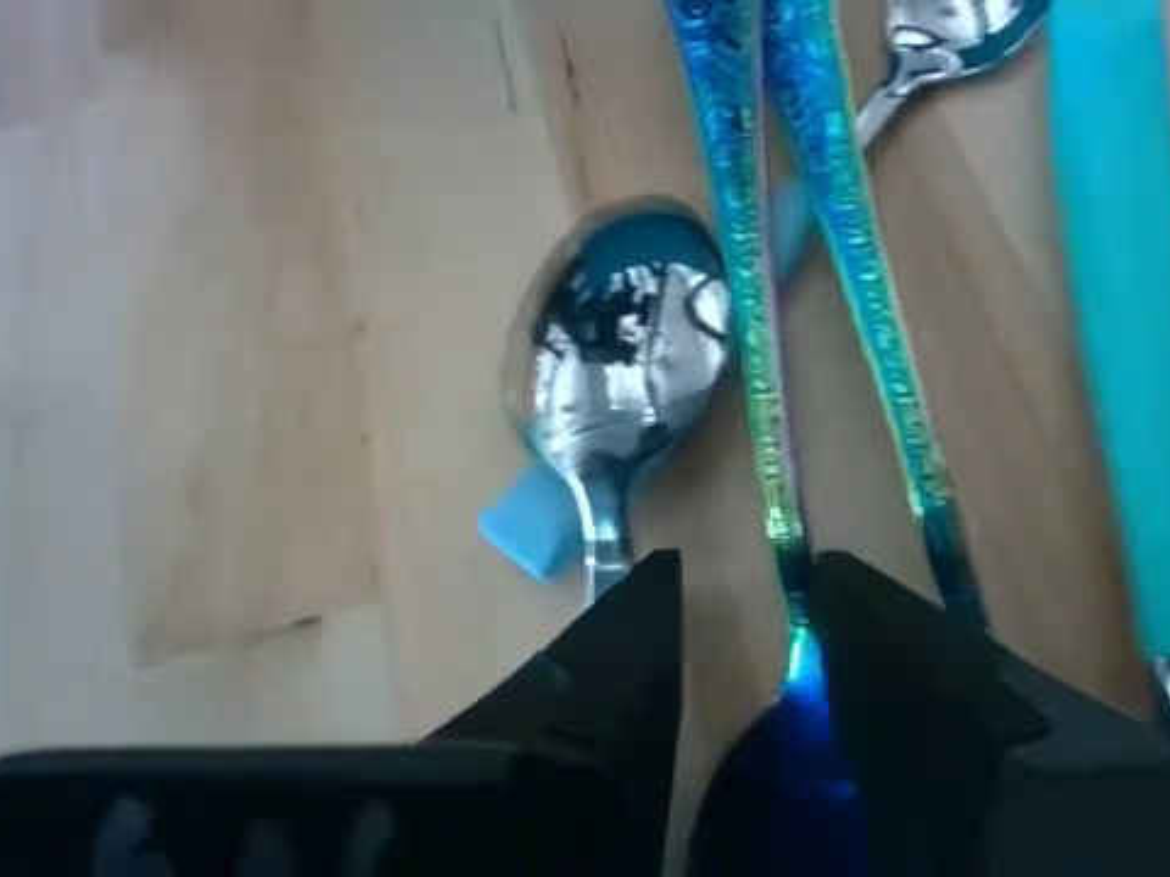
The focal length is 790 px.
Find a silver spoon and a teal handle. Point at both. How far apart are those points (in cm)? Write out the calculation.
Silver spoon: at (615, 352), depth ≈ 11.8 cm
Teal handle: at (1115, 118), depth ≈ 12.9 cm
Gap across the image ≈ 9.1 cm
Depth gap = 12.9 - 11.8 = 1.1 cm
Distance = √(gap across the image² + depth gap²) = √(9.1² + 1.1²) = 9.2 cm
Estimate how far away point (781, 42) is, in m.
0.13
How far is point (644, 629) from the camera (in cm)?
8.0
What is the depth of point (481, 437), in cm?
13.5
